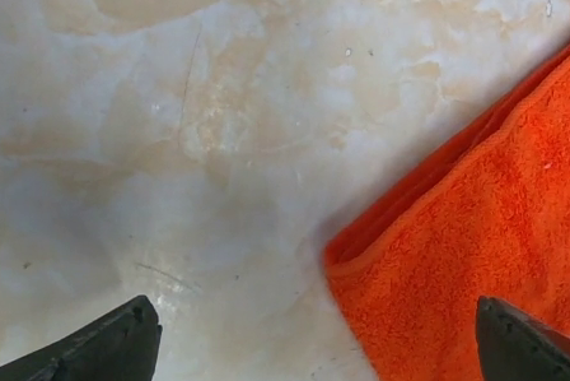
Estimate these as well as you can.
- Where does the orange-red towel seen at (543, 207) sit, left or right, with respect to the gripper? Answer in a sentence.
- Compared with the jaws, the orange-red towel is off to the right.
- Along the approach axis only, how far from the fingertips to the orange-red towel? Answer in a sentence.
- Along the tool axis, the orange-red towel sits beyond the tool tip by 86 mm.
